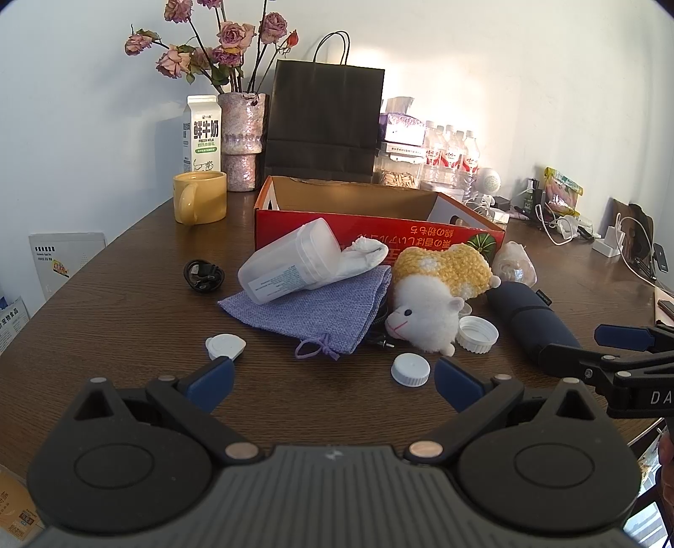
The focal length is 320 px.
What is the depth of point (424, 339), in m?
0.24
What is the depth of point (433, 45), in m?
0.65
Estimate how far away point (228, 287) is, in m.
0.32
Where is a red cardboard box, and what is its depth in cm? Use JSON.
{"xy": [422, 210], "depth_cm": 59.0}
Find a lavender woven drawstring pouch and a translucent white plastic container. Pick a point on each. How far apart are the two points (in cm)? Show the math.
Lavender woven drawstring pouch: at (333, 316), depth ≈ 24.3 cm
Translucent white plastic container: at (300, 259), depth ≈ 25.9 cm
Gap in the image plane ≈ 5.3 cm
Depth gap = 25.9 - 24.3 = 1.6 cm
Straight-line distance = √(gap in the image plane² + depth gap²) = √(5.3² + 1.6²) = 5.5 cm
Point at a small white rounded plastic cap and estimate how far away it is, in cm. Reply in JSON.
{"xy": [410, 369], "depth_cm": 22.6}
